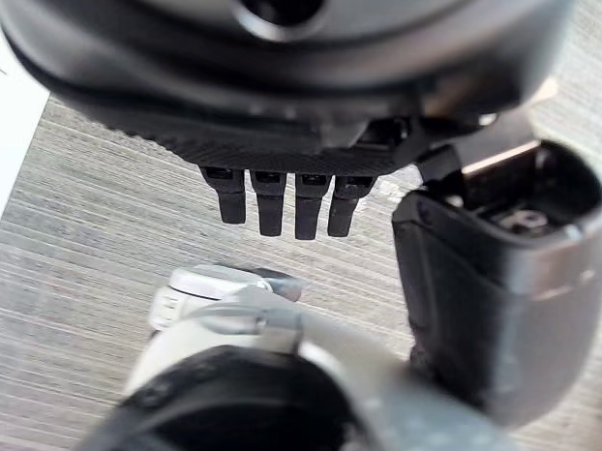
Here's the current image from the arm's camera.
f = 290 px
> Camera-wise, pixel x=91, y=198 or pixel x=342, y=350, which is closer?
pixel x=342, y=350
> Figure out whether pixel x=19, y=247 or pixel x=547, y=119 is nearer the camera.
pixel x=19, y=247
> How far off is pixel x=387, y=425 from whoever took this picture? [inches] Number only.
2.6
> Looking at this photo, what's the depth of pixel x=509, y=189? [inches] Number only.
2.6
